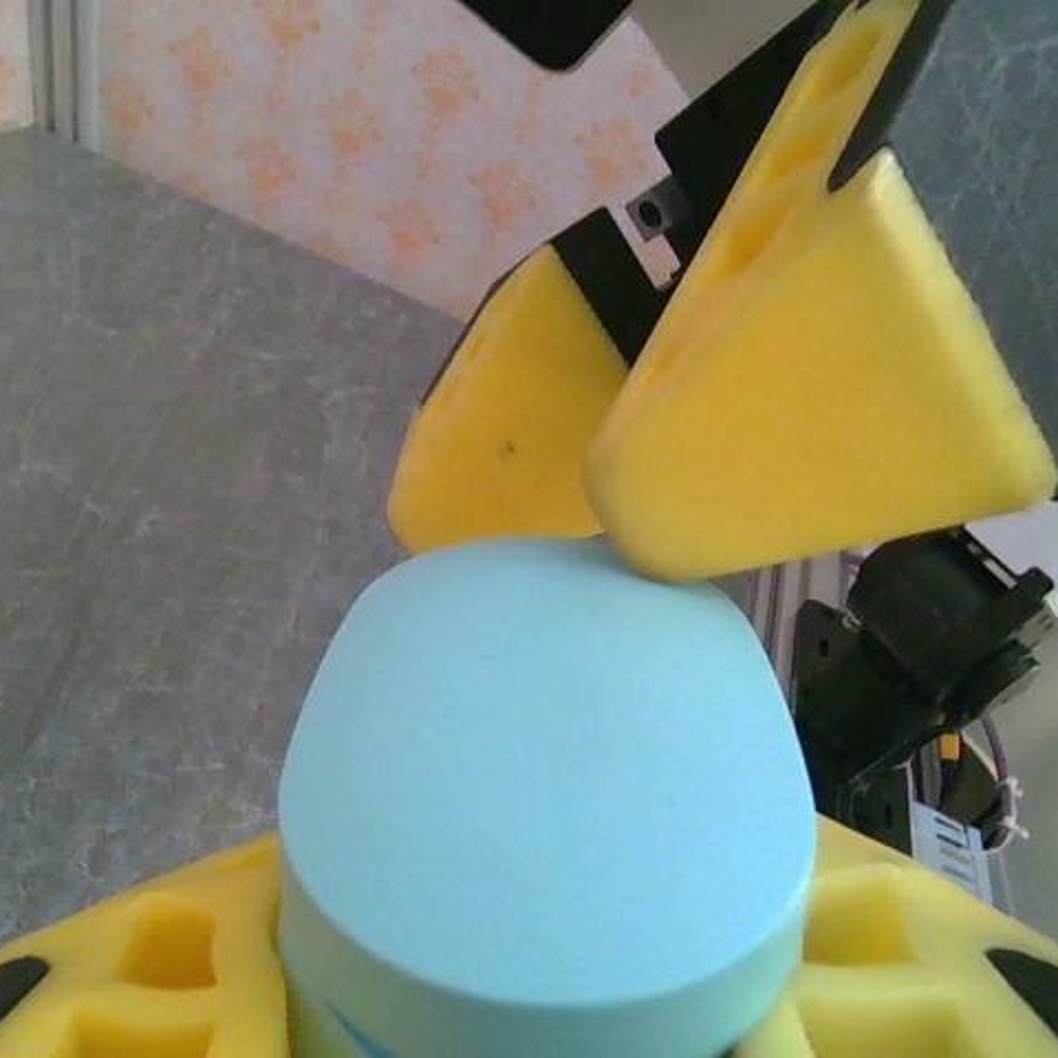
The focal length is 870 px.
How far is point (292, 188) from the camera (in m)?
0.770
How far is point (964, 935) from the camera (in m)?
0.061
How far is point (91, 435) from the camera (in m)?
0.496
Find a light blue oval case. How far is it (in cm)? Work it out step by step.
Position in the image: (549, 827)
Edge pixels: (278, 797), (810, 797)
Size in the image = 810 - 278 = 532 px
True size ≈ 3.7 cm
Distance = focal length * true size / size in the image = 870 * 3.7 / 532 = 6.1 cm
